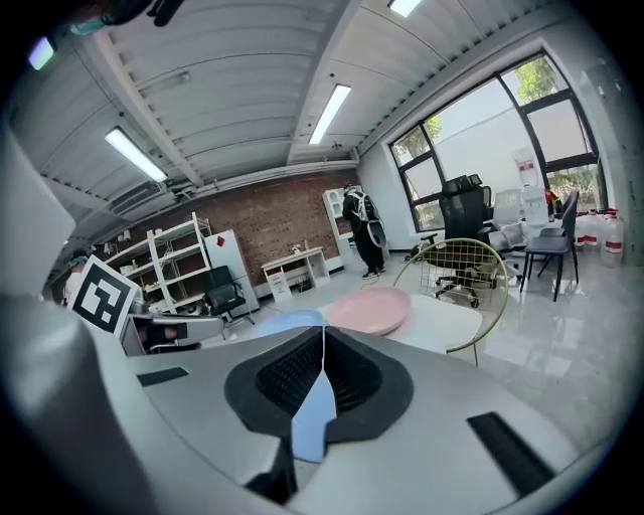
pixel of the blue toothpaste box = not in view
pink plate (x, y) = <367, 310>
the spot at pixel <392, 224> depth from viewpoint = 11.1 feet
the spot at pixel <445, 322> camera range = 1.5 feet
